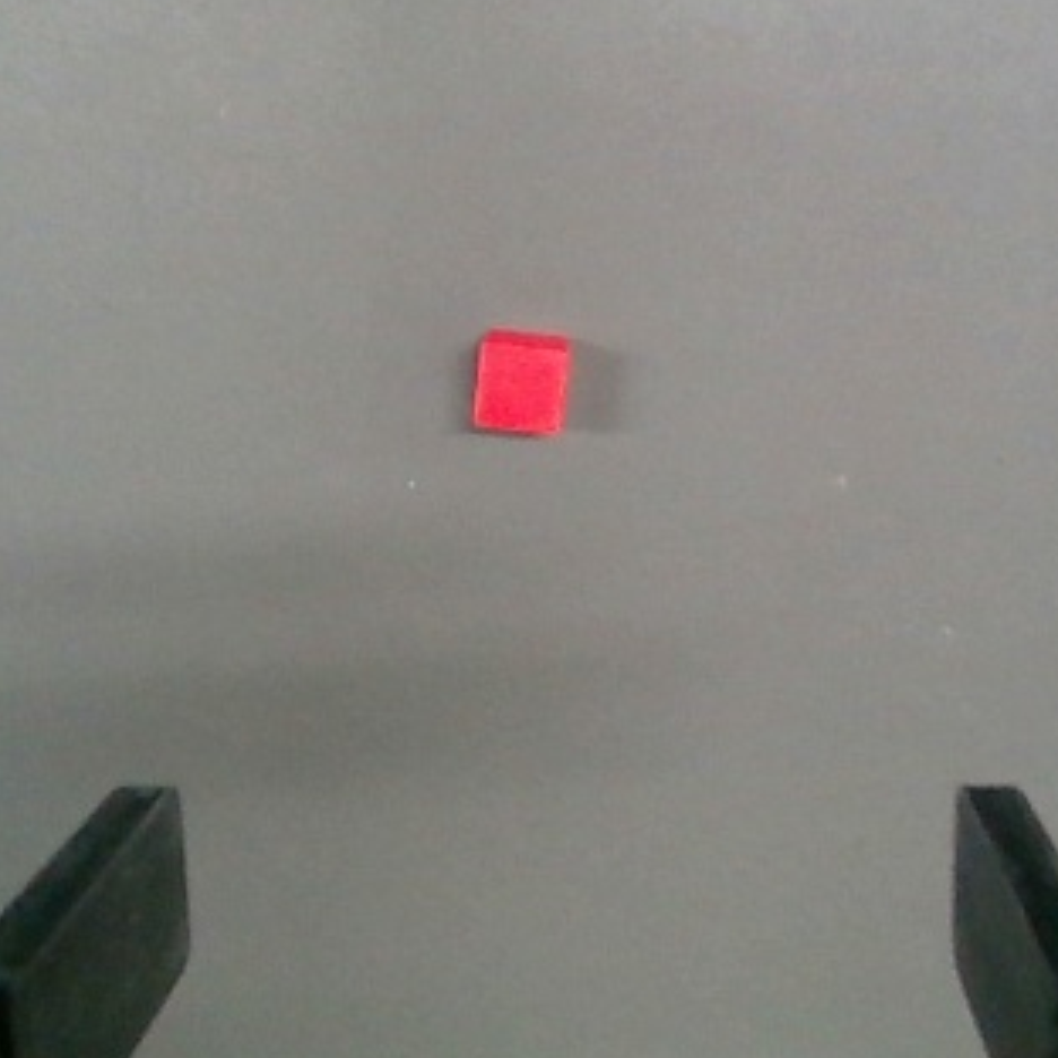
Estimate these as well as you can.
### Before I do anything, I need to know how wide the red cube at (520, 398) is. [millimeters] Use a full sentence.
The width of the red cube at (520, 398) is 38 millimeters.

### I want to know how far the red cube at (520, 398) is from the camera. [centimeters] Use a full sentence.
The z-distance from the camera to the red cube at (520, 398) is 54.8 centimeters.

